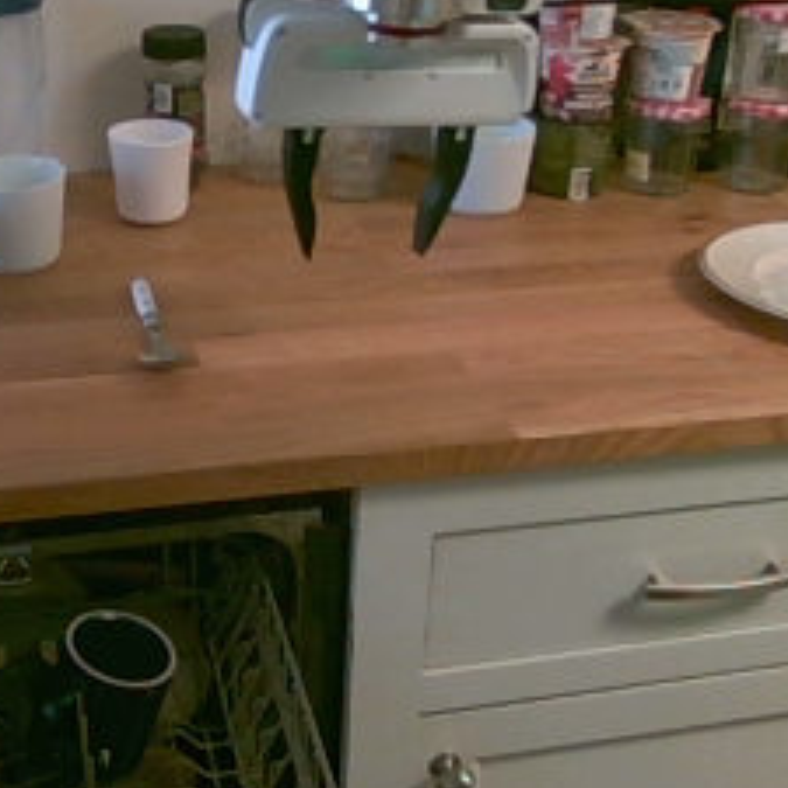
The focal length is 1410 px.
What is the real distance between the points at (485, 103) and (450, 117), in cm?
2.5
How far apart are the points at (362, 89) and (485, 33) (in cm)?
8.5
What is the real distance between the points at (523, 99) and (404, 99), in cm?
8.5
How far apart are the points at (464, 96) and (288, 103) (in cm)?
12.0
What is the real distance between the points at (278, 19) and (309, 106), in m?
0.062
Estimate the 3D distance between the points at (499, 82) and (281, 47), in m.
0.154
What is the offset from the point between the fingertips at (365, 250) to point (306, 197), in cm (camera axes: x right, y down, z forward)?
-4.4, -3.2, -4.4
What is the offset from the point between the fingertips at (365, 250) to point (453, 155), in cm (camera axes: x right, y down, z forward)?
5.6, -6.2, -3.0
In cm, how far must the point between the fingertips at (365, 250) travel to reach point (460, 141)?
9.9
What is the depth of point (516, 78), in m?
0.923
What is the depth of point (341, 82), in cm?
89.1
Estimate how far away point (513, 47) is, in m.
0.910
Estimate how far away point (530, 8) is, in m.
0.886
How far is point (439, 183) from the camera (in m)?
0.954
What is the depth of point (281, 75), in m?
0.878
